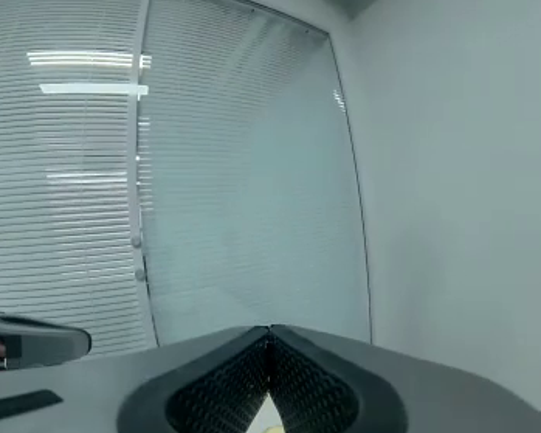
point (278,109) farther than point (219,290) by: 0.186 m
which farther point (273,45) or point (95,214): point (273,45)
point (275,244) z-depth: 0.919 m
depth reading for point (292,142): 1.001 m
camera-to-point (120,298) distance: 0.627 m
